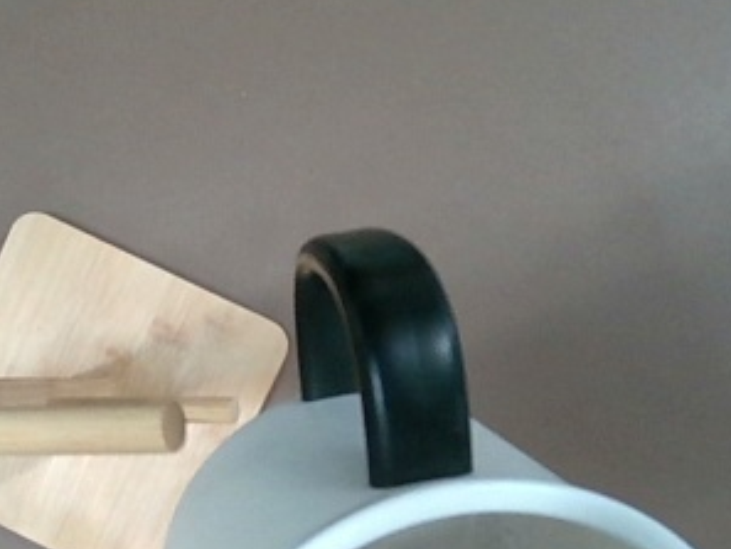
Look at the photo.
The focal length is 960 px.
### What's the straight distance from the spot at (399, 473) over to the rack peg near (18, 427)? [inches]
3.6 inches

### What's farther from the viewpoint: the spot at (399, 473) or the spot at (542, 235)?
The spot at (542, 235)

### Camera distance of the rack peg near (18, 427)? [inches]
7.4 inches

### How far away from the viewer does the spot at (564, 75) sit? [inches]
21.0 inches

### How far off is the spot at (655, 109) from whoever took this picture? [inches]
21.0 inches

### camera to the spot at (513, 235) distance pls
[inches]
20.6 inches

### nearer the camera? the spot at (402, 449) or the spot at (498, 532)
The spot at (402, 449)

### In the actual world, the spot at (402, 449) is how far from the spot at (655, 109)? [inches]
17.0 inches

